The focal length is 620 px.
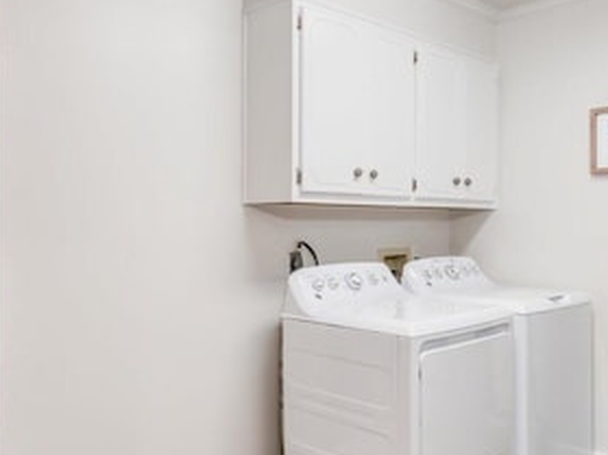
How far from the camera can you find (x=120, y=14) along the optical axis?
2267mm

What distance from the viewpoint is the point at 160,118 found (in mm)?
2379

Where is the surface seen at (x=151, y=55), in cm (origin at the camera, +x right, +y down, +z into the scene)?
(-58, -65, 235)

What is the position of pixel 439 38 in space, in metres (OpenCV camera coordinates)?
(0.66, -0.93, 3.07)

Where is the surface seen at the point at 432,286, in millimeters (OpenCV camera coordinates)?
(614, 282, 3002)

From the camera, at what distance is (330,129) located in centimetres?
253

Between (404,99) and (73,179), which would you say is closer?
(73,179)

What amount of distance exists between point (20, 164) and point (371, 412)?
146cm

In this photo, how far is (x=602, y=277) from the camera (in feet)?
10.1

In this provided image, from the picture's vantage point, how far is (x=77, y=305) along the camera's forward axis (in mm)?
2163

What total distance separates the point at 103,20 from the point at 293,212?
3.70ft

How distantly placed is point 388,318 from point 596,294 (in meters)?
1.41

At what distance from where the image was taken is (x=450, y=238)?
3.71 m

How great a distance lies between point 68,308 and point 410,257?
1.89 meters

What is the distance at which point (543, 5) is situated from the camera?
3274mm

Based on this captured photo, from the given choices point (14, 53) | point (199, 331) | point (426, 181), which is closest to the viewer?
point (14, 53)

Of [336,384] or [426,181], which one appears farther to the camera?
[426,181]

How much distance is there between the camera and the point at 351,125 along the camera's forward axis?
2.62 m

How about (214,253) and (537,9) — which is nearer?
(214,253)

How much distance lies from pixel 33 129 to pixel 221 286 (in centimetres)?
96

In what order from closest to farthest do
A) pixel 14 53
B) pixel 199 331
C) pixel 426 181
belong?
pixel 14 53, pixel 199 331, pixel 426 181

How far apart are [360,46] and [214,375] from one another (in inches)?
59.5

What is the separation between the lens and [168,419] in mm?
2417
